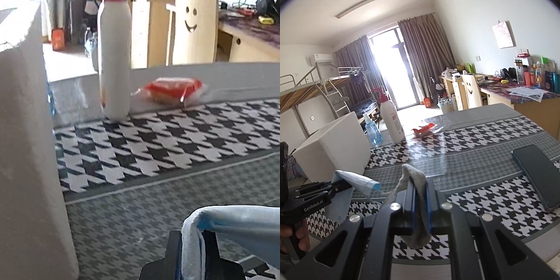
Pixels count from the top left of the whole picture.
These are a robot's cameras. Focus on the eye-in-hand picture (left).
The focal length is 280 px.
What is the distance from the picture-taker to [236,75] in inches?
19.56

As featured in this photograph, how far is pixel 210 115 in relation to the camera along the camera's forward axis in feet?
1.21

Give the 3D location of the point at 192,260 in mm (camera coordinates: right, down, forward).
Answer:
(16, 39, 83)

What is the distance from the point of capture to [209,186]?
0.26m

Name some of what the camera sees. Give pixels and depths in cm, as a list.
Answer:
- houndstooth tablecloth (189,141): 31.7 cm
- red snack packet (173,89): 38.0 cm

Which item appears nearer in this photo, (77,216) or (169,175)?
(77,216)

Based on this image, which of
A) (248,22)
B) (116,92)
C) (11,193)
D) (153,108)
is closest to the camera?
(11,193)

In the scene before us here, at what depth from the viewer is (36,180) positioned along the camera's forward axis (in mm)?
121

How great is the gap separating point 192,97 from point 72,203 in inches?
8.83

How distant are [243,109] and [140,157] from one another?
18.5 centimetres

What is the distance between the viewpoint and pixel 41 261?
146mm

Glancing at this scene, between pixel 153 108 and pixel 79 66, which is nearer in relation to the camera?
pixel 153 108

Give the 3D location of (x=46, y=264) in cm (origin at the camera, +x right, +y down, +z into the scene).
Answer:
(-5.9, 7.1, 14.9)

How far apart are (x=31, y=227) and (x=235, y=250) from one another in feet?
0.50

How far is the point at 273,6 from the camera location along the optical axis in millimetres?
1126

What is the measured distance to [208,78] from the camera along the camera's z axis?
0.48m

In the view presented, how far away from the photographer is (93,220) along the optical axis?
22.5cm

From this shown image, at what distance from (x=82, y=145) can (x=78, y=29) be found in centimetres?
310.3
